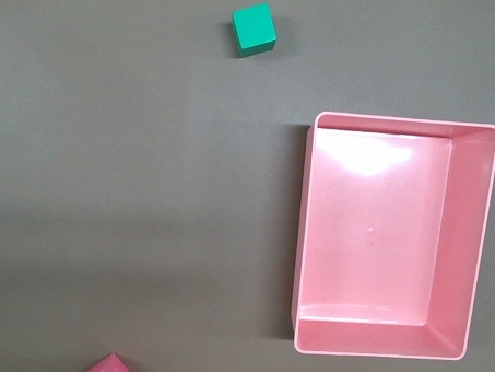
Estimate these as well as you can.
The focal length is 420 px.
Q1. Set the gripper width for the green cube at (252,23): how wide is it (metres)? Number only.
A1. 0.051

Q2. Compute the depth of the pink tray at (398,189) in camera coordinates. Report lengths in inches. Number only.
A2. 25.4

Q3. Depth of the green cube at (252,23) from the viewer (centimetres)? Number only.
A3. 55.2

